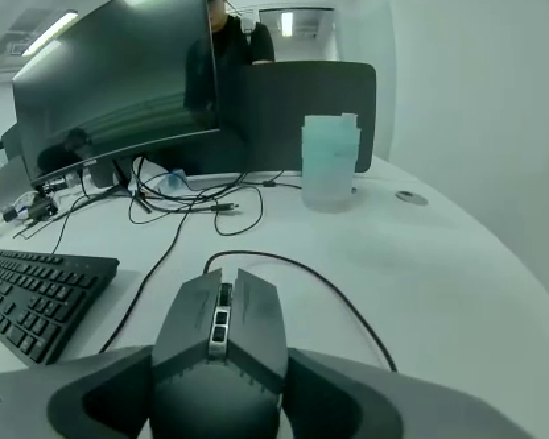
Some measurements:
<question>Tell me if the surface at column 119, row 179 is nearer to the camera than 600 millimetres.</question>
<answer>Yes.</answer>
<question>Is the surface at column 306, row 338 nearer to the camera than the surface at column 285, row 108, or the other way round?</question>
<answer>The surface at column 306, row 338.</answer>
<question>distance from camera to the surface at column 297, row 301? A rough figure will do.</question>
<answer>160 millimetres.</answer>
